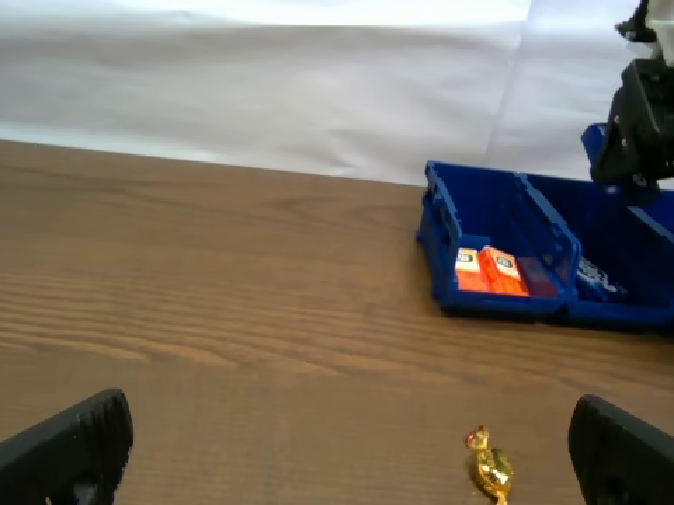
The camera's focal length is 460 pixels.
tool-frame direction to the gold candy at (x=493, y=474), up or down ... down
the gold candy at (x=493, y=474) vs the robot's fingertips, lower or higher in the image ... lower
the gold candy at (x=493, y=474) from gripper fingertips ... 8.2 in
